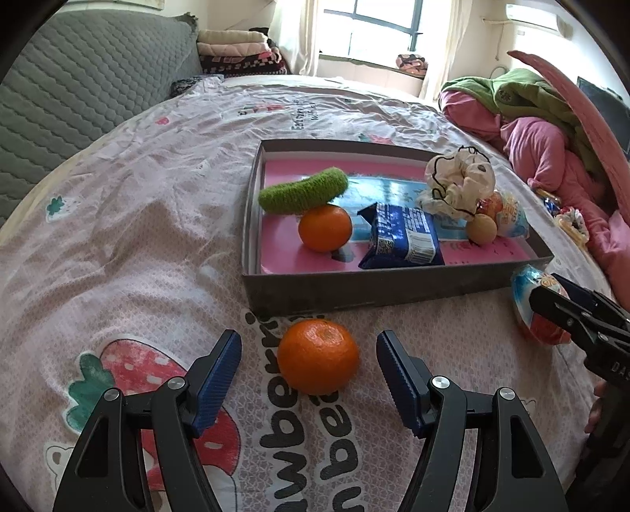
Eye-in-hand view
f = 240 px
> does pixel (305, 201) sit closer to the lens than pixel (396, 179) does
Yes.
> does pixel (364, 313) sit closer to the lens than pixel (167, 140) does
Yes.
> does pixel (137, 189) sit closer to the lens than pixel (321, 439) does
No.
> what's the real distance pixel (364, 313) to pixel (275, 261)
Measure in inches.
2.8
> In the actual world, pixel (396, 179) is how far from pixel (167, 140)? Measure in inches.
14.4
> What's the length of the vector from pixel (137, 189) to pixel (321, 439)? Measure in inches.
11.4
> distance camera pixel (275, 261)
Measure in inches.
6.7
